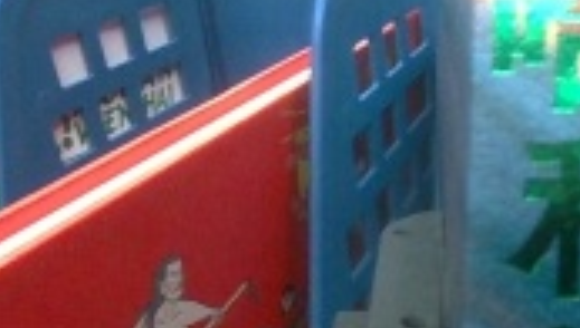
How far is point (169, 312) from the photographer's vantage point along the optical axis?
0.123m

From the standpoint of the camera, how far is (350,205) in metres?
0.161

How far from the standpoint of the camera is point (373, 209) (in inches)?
6.91

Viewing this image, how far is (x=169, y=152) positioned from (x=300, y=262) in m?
0.048

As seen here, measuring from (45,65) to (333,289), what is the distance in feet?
0.306

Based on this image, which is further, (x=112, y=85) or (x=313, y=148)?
(x=112, y=85)

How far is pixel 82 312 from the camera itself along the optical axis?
0.107 m

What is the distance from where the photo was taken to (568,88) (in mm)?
58

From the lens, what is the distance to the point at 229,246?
0.446 ft

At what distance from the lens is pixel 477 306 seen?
0.200ft

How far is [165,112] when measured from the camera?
23.9 centimetres

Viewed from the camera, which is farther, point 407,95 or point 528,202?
point 407,95

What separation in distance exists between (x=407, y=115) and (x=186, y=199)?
8.6cm

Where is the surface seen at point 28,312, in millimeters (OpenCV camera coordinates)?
(-32, 19, 99)

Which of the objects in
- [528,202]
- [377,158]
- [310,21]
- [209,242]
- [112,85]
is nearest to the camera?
[528,202]

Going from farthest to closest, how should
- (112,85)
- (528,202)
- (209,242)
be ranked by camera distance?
(112,85) → (209,242) → (528,202)

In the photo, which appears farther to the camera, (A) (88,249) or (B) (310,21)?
(B) (310,21)

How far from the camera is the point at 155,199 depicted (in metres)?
0.118

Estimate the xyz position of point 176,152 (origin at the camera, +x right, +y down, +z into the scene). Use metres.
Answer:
(-0.018, -0.002, 0.125)

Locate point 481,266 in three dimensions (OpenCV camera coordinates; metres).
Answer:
(0.016, 0.009, 0.061)

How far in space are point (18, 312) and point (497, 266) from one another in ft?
0.210
